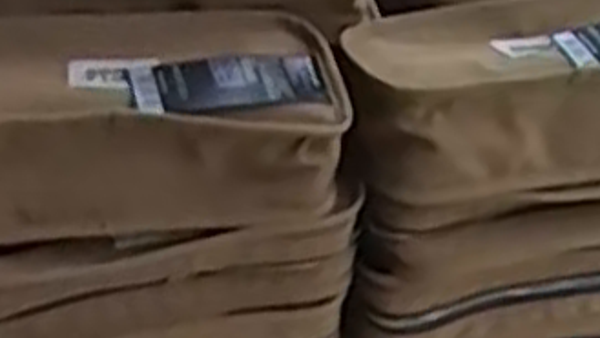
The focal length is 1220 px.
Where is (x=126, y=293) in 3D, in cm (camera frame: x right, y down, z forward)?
(-7.4, 5.3, 52.0)

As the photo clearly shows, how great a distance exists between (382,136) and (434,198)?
0.038 metres

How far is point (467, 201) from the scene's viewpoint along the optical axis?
537 mm

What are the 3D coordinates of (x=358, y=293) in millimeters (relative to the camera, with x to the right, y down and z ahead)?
(27, 58, 567)

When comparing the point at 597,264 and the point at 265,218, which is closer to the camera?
the point at 265,218

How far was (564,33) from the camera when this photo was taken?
57.1 centimetres

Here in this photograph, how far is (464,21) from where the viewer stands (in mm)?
583

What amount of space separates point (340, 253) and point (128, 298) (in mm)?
96

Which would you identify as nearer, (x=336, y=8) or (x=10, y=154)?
(x=10, y=154)

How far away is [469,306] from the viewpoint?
582mm

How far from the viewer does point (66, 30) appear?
54.4 centimetres

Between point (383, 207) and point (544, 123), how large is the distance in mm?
79

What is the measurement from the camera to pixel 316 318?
0.560 metres

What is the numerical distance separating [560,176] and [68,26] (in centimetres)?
23.1

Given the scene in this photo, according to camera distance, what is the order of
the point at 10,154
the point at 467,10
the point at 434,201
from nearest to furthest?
1. the point at 10,154
2. the point at 434,201
3. the point at 467,10

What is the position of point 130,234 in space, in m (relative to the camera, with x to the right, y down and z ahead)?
(-0.071, 0.027, 0.507)

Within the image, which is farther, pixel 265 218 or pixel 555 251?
pixel 555 251

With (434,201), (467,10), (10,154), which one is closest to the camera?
(10,154)

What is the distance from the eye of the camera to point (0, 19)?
526 millimetres

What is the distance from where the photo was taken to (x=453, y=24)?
0.581 metres

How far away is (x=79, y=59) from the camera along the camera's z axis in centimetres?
53.5

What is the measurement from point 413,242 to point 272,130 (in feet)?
0.321

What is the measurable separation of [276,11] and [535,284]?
18.1 cm
